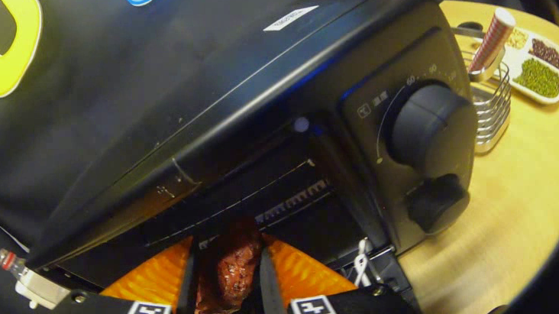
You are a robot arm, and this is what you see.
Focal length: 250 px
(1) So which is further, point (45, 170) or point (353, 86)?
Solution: point (45, 170)
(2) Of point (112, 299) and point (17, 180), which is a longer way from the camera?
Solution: point (17, 180)
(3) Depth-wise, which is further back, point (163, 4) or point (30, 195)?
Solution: point (30, 195)
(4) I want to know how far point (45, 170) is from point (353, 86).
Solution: 69.6 cm
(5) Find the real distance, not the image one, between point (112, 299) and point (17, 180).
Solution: 70.5 cm
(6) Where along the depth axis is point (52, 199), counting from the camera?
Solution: 44.0 cm
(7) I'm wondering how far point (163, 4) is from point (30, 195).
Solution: 65.9 cm
